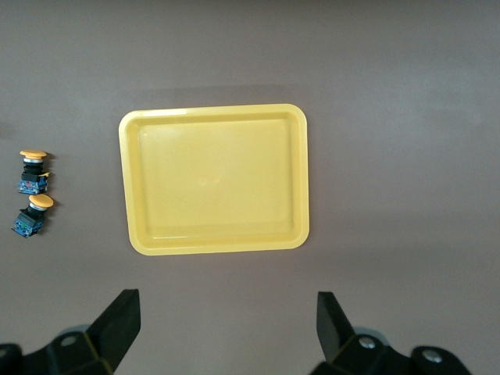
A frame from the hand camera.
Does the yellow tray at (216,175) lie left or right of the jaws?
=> I'd say left.
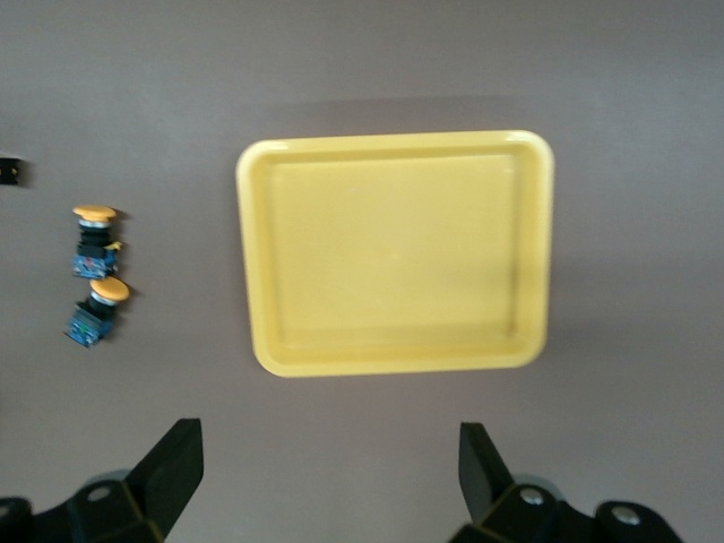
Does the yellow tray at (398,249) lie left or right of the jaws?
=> I'd say right.
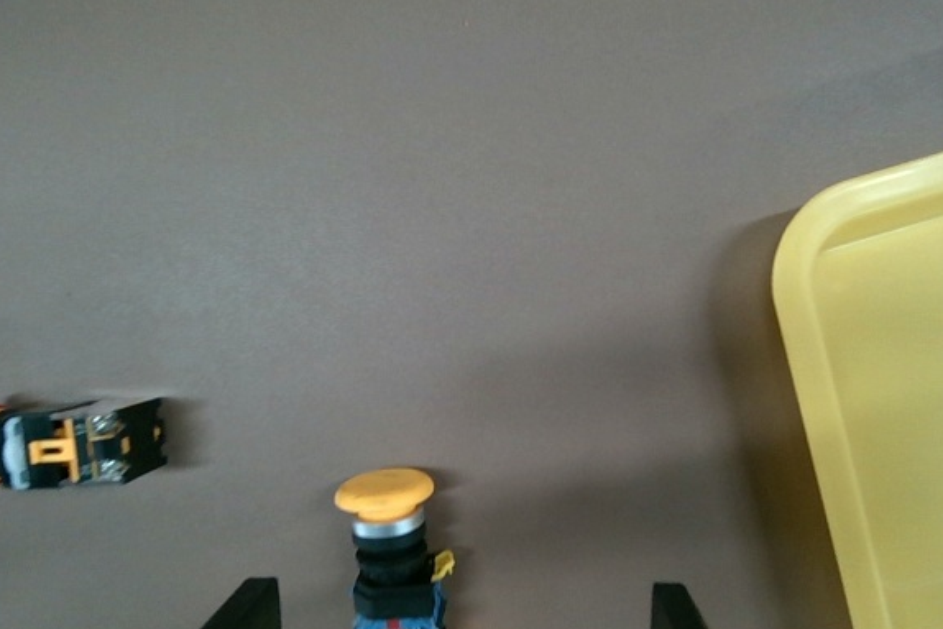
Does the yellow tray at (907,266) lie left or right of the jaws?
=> I'd say right.
